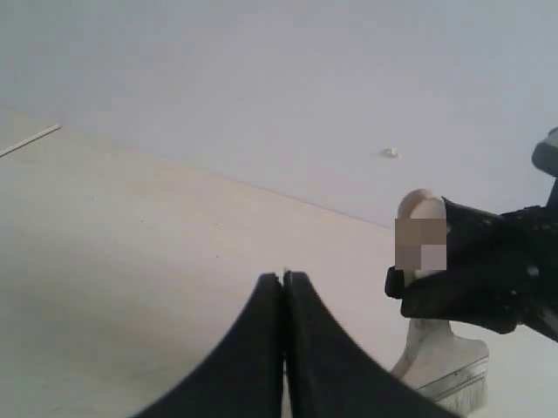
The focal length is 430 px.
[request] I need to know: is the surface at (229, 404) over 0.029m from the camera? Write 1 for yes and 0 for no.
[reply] 1
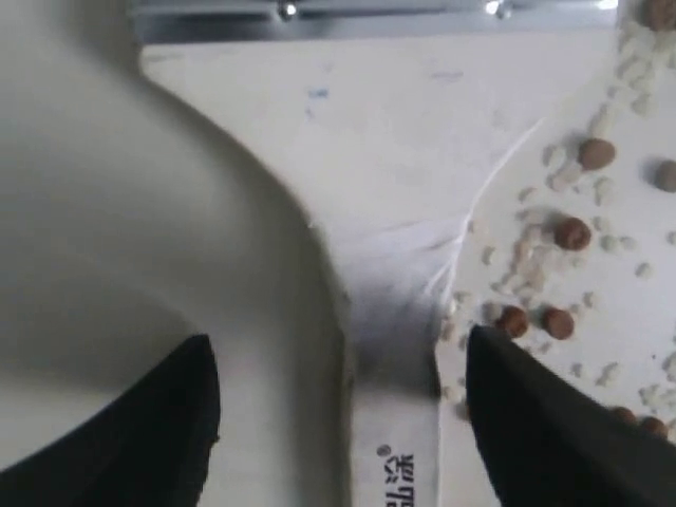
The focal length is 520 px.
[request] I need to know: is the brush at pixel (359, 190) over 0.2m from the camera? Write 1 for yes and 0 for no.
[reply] 0
